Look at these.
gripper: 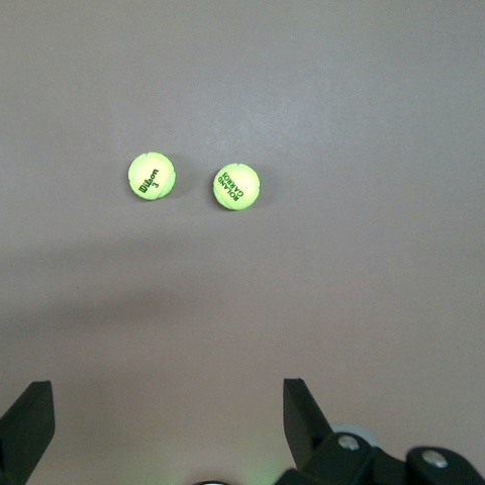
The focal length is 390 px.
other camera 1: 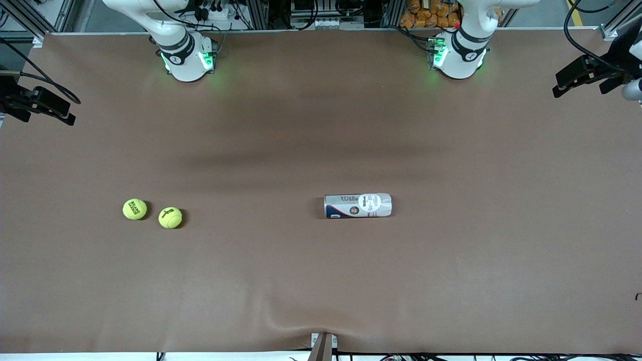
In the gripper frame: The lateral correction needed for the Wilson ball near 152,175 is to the left.
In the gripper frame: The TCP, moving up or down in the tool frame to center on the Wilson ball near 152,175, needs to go 11.1 cm up.
